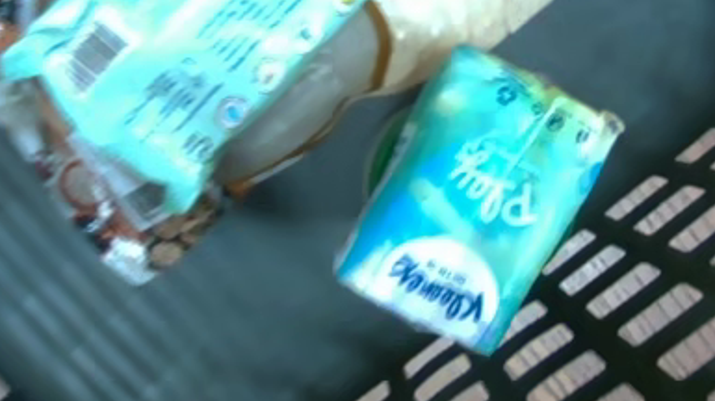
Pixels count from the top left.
the packet at [491, 175] estimated length: 7 cm
estimated width of the packet at [491, 175]: 5 cm
camera-to-packet at [491, 175] distance: 16 cm
